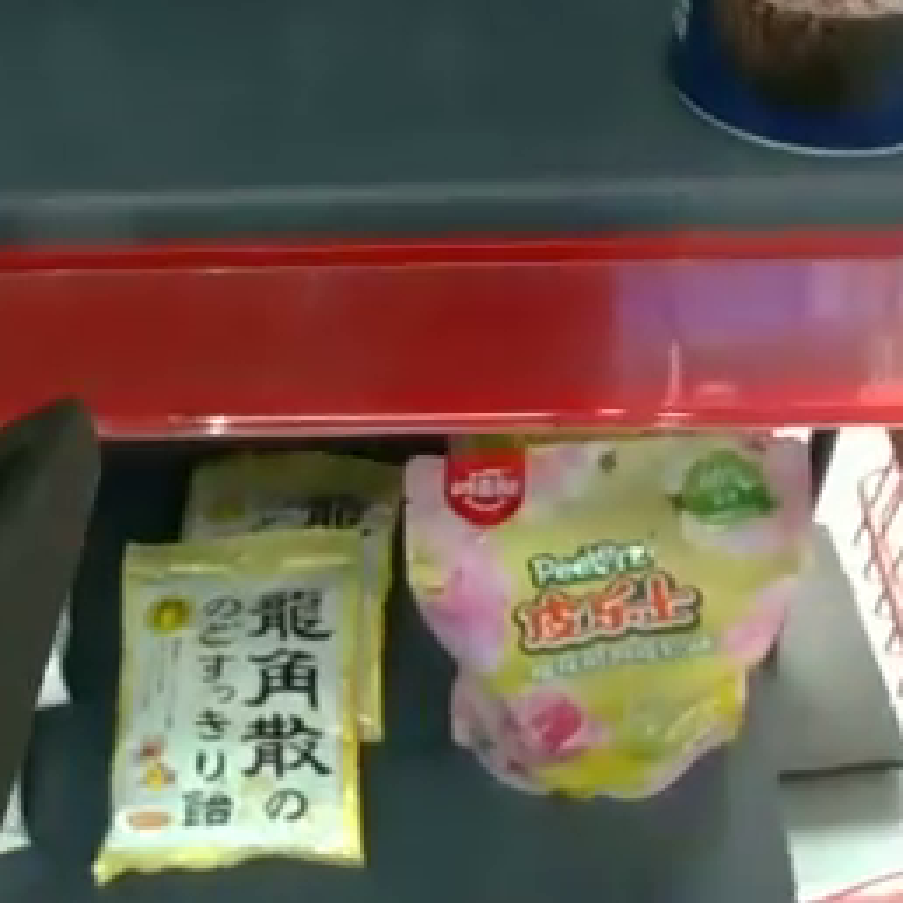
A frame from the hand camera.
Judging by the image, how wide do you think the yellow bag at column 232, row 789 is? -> 12.1 cm.
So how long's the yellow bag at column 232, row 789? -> 17.5 cm.
